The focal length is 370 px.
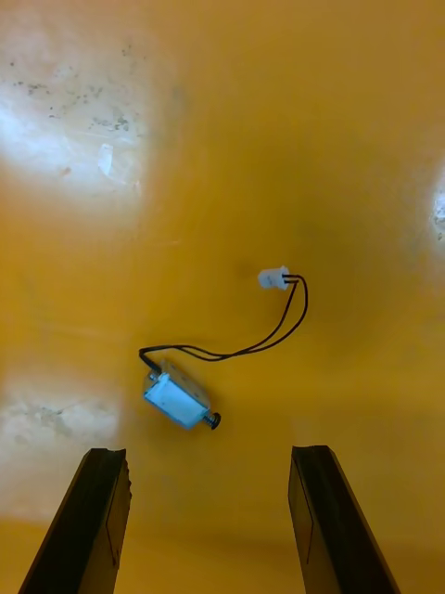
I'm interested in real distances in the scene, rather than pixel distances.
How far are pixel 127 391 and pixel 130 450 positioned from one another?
0.025 metres

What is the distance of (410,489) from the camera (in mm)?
144

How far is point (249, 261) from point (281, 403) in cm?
5.4

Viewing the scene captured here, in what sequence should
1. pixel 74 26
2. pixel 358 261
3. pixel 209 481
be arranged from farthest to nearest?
1. pixel 209 481
2. pixel 358 261
3. pixel 74 26

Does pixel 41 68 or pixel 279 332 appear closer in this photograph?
pixel 41 68

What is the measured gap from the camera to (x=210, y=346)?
12.4cm

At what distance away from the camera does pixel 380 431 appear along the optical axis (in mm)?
136

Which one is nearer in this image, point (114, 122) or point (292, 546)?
point (114, 122)

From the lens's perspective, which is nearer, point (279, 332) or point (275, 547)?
point (279, 332)

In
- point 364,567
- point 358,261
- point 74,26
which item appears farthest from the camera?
point 358,261

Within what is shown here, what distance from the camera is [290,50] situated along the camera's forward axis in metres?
0.101

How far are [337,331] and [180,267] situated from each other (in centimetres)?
5.8

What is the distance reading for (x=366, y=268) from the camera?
0.390 feet

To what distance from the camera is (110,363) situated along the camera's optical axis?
12.4cm

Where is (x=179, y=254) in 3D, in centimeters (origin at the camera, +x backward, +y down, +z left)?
(-11.5, -1.0, 1.1)

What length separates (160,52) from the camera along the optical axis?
99 millimetres

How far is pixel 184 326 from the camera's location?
0.121m

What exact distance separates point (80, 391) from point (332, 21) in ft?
0.451

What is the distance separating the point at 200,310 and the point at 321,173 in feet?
0.187

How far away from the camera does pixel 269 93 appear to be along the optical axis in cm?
10.3

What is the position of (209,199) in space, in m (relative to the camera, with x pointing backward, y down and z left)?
(-0.111, -0.027, 0.001)

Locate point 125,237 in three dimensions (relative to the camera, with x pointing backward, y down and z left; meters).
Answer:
(-0.112, -0.016, 0.027)

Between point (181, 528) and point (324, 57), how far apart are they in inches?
6.80
